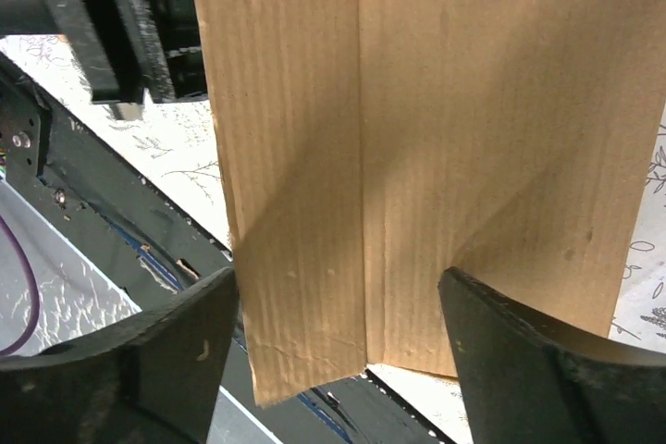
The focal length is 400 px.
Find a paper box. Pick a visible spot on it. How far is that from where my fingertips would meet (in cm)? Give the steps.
Where the fingertips would meet: at (339, 275), depth ≈ 14.9 cm
Paper box: at (437, 124), depth ≈ 13.4 cm
Forward = object depth - fingertip depth = 13.4 - 14.9 = -1.5 cm
Right of the fingertips ≈ 3.3 cm
Down from the fingertips ≈ -5.3 cm
Distance = sqrt(forward^2 + right^2 + down^2) = sqrt((-1.5)^2 + 3.3^2 + (-5.3)^2) = 6.4 cm
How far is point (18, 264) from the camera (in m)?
0.44
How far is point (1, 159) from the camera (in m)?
0.37
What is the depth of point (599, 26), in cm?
11.2
